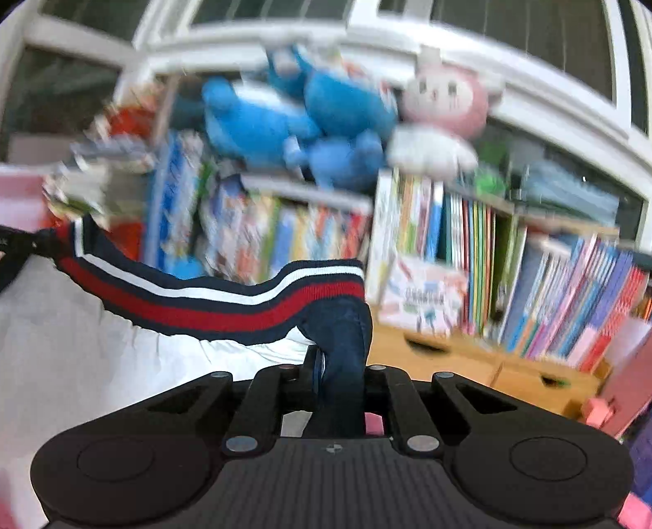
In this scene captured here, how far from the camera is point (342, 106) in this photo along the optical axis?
39.4 centimetres

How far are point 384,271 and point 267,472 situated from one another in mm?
399

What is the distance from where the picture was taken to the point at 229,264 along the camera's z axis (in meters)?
0.473

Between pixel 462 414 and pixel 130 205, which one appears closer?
pixel 462 414

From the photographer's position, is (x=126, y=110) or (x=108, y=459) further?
(x=126, y=110)

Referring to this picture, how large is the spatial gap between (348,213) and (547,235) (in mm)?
308

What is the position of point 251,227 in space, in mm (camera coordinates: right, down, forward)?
(-113, -57, 461)

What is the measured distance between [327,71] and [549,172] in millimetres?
386

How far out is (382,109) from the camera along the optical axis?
40.2cm

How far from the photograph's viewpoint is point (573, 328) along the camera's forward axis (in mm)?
378

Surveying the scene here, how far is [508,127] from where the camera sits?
48.3 cm

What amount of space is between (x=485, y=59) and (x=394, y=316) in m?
0.509

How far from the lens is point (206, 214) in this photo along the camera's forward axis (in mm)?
457

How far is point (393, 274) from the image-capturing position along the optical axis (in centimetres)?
39.5

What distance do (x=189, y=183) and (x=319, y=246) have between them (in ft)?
0.752

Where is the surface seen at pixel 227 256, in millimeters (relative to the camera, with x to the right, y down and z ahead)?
(-155, -14, 470)

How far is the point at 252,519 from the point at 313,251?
42.6 cm

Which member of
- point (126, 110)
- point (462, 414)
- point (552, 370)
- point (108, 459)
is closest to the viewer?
point (108, 459)

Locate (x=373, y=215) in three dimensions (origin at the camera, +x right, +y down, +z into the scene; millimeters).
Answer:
(70, -74, 454)

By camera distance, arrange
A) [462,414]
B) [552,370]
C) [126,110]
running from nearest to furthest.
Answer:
[462,414] → [552,370] → [126,110]

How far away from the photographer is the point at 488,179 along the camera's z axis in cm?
44.7

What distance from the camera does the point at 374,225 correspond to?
45.7cm
